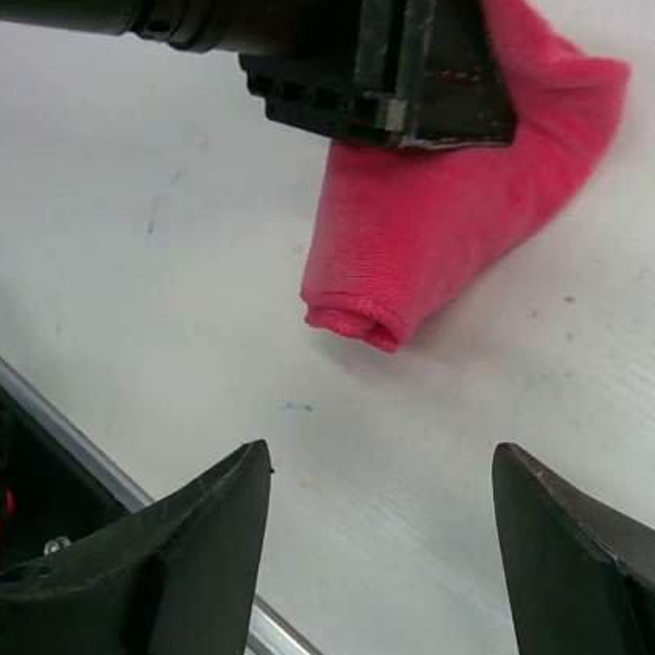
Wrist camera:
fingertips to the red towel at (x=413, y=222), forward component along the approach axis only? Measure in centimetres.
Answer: 10.2 centimetres
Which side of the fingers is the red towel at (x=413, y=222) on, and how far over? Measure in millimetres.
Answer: 11 millimetres to the right
